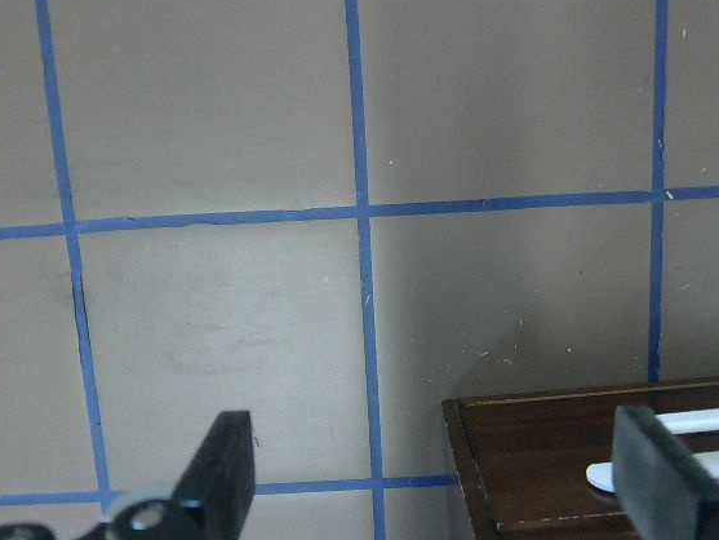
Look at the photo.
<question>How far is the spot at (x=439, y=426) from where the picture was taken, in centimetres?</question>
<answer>51.4</answer>
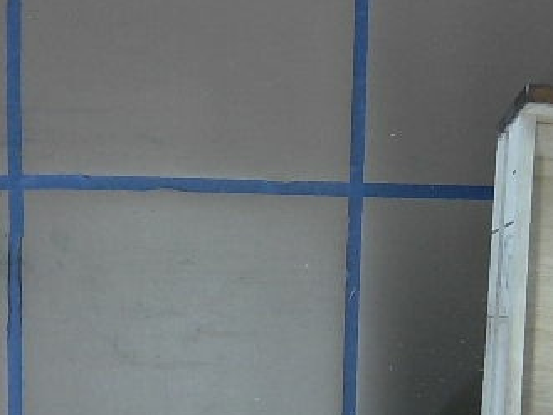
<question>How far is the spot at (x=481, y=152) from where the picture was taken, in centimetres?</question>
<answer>54.1</answer>
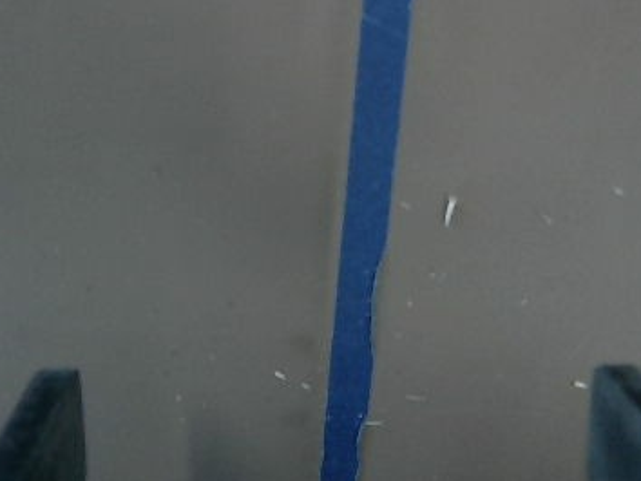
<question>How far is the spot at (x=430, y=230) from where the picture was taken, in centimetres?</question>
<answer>18.5</answer>
